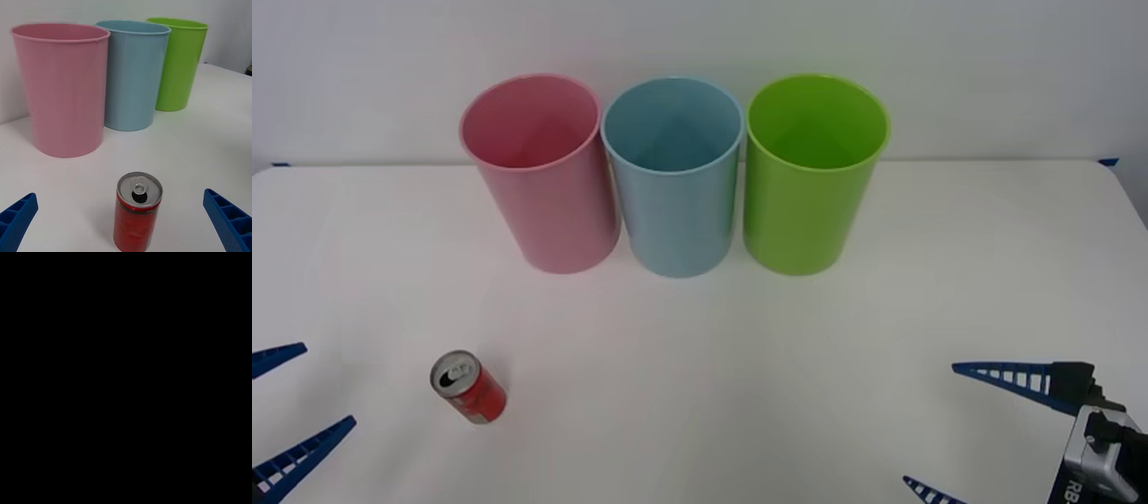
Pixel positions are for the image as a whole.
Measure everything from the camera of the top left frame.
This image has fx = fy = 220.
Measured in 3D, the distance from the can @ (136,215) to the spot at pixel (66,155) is 23.9 cm.
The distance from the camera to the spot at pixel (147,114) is 53.5 cm.
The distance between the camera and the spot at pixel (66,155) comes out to 43.7 cm.
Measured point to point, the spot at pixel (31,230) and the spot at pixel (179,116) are 45.4 cm apart.
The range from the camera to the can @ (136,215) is 23.9 cm.
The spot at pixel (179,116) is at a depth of 61.8 cm.
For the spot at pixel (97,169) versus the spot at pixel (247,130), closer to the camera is the spot at pixel (97,169).
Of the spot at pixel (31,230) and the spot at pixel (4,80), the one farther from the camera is the spot at pixel (4,80).
